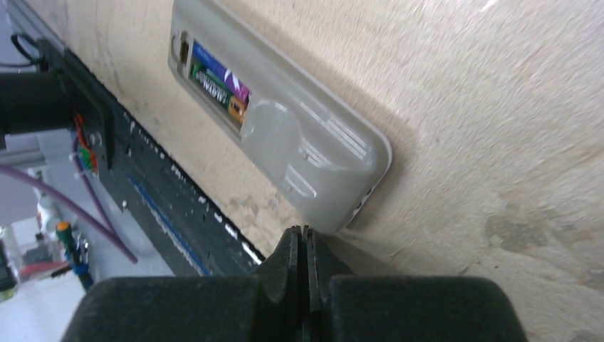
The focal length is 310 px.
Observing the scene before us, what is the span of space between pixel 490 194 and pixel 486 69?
3.7 cm

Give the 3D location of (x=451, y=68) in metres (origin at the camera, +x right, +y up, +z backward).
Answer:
(0.044, 0.032, -0.093)

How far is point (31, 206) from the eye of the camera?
0.797m

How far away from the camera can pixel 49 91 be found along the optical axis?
31.4cm

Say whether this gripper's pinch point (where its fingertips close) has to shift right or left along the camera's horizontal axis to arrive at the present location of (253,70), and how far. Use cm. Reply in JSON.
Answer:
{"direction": "left", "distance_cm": 2.0}

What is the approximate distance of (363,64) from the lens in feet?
0.367

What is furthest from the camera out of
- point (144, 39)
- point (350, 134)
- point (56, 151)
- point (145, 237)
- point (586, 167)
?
point (56, 151)

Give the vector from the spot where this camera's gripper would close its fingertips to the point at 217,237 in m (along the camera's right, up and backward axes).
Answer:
(-0.062, -0.018, -0.070)

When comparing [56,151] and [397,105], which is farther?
[56,151]

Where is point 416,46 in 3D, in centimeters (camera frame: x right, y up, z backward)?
(3.5, 4.1, -9.8)

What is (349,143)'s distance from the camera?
10.4cm

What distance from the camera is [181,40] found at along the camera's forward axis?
0.149 meters

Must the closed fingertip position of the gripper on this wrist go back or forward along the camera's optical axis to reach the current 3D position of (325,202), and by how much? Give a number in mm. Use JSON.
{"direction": "back", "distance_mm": 34}

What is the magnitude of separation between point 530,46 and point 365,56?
0.162 ft

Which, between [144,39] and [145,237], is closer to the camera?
[144,39]

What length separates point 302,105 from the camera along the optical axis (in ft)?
0.368

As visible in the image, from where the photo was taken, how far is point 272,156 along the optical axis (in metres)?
0.125

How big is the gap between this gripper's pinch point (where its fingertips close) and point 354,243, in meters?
0.025

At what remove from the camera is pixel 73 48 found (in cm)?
33.0

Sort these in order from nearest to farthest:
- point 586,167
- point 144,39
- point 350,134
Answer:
point 586,167 < point 350,134 < point 144,39

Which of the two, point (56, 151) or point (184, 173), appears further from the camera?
point (56, 151)

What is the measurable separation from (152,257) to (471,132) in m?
0.324

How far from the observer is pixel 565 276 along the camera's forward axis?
88 millimetres

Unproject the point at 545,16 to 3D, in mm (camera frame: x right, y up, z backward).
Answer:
(59, 40, -76)

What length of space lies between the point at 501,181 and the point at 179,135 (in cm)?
20.0

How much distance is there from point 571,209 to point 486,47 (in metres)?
0.050

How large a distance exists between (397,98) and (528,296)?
7.6cm
